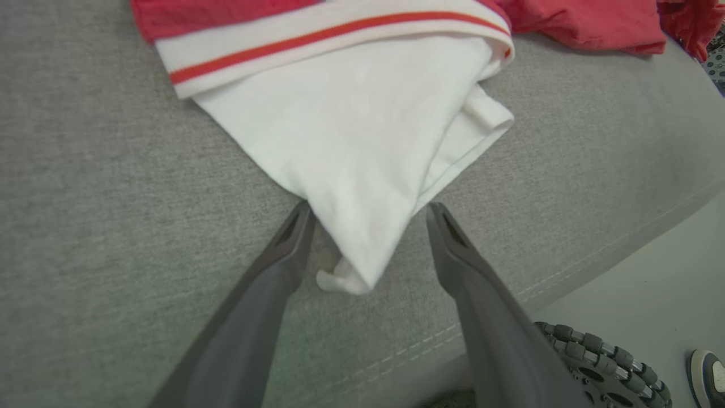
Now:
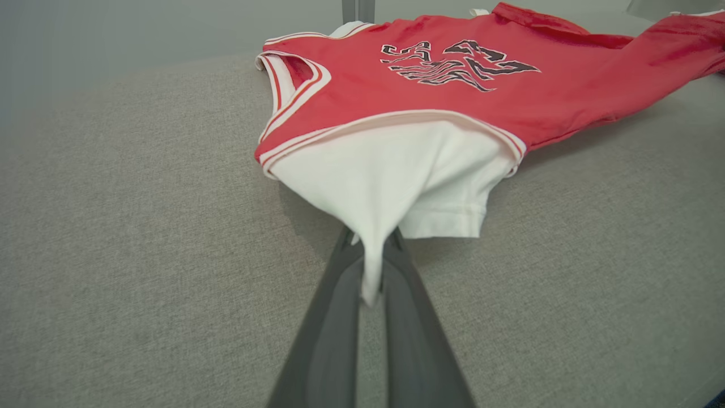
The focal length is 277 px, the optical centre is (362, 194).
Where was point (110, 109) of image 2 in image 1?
out of view
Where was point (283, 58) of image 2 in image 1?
out of view
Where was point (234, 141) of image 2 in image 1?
out of view
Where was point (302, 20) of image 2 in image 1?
out of view
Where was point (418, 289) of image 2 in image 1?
on the gripper
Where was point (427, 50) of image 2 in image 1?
out of view
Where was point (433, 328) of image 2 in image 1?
on the gripper
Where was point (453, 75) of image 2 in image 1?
out of view
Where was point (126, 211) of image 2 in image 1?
out of view
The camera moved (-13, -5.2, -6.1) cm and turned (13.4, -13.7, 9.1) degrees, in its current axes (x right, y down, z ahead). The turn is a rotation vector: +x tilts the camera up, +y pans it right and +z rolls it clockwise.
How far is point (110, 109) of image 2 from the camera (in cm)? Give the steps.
Match in image 1: out of view, so can't triangulate
Depth ≈ 27.6 cm
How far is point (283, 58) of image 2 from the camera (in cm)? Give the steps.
Match in image 1: out of view, so can't triangulate
Depth ≈ 30.4 cm
